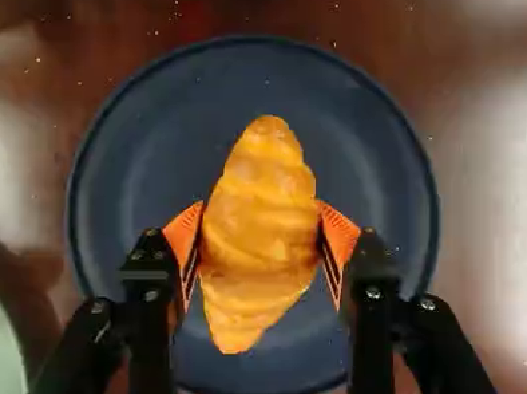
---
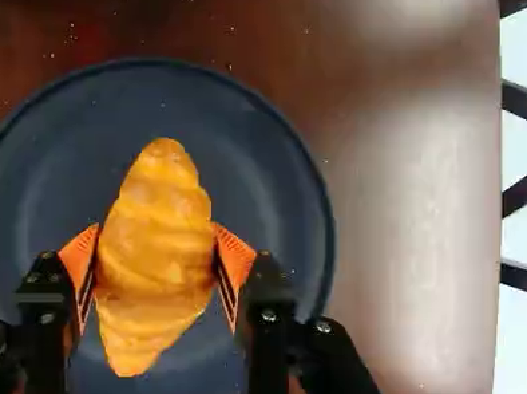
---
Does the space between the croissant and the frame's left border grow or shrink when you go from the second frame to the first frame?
grow
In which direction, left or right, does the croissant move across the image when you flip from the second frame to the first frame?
right
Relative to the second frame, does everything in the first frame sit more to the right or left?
right
